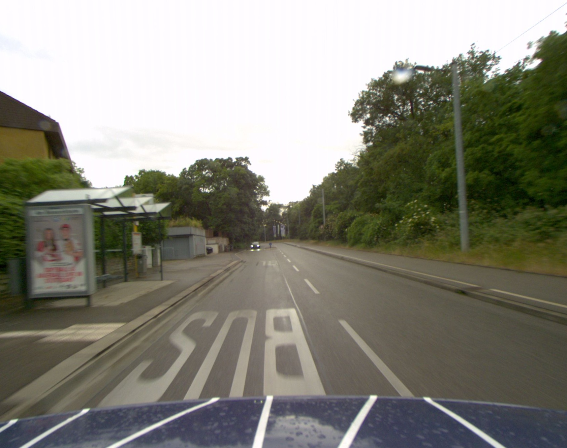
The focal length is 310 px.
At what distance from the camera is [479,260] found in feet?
39.7

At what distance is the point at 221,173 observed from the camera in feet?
176

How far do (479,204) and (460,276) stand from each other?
891 centimetres

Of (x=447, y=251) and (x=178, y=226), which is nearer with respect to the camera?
(x=447, y=251)

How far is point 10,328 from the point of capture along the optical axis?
5.36 meters

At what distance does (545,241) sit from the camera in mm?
11176

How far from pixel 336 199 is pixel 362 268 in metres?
45.8

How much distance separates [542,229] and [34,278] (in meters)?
15.5

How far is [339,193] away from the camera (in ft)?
175

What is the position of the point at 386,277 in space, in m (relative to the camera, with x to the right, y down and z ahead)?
(3.93, 2.08, 11.84)

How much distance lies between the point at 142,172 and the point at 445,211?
69020 mm

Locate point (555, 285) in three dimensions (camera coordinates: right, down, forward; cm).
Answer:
(692, 160, 808)

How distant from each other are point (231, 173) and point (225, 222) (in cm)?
890

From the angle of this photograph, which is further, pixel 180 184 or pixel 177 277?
pixel 180 184

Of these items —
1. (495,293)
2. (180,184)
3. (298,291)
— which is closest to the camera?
(495,293)

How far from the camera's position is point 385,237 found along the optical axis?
77.2ft

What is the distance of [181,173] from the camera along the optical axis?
5756 centimetres

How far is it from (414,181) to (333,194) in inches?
1404

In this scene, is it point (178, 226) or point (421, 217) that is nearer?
point (421, 217)

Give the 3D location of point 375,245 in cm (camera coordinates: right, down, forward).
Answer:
(714, 170, 2426)

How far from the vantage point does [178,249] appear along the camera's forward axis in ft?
95.4

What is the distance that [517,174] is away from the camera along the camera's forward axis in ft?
55.6

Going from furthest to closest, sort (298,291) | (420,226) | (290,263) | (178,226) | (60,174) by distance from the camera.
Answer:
1. (178,226)
2. (290,263)
3. (420,226)
4. (60,174)
5. (298,291)
